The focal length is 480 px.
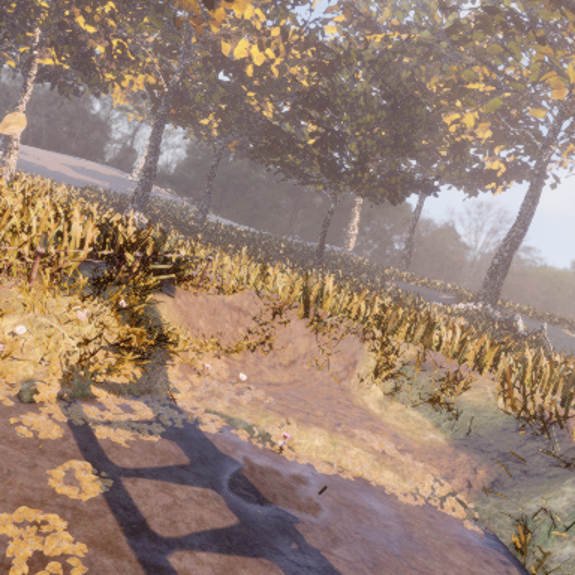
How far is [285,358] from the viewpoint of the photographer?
40.1ft

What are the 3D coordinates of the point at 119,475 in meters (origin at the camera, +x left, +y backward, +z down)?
(1.96, -5.51, 2.14)

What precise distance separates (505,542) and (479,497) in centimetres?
107

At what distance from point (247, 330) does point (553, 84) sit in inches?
1213

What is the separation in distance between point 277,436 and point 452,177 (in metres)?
45.7

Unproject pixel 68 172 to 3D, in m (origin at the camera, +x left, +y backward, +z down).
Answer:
(35.17, -72.78, -18.32)

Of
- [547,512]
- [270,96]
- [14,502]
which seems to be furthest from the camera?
[270,96]

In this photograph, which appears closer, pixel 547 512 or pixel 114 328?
pixel 547 512

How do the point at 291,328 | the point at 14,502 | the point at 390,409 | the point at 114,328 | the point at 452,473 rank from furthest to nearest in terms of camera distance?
the point at 291,328 > the point at 390,409 > the point at 452,473 > the point at 114,328 > the point at 14,502

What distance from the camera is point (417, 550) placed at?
640 centimetres

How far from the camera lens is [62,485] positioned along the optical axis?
4905mm

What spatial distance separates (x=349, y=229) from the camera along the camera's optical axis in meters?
59.3

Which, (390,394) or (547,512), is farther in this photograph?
(390,394)

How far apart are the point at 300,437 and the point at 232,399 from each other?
1407 millimetres

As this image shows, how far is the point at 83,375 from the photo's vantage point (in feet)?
24.2

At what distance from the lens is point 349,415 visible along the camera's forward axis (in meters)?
10.2

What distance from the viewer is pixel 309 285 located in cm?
1324

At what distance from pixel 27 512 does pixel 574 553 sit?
22.4ft

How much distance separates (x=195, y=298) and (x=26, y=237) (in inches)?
154

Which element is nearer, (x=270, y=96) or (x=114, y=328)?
(x=114, y=328)

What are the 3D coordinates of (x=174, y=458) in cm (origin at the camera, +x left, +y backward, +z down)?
(152, -637, 224)

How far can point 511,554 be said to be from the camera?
23.9 ft

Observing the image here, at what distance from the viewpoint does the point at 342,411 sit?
10.4 m
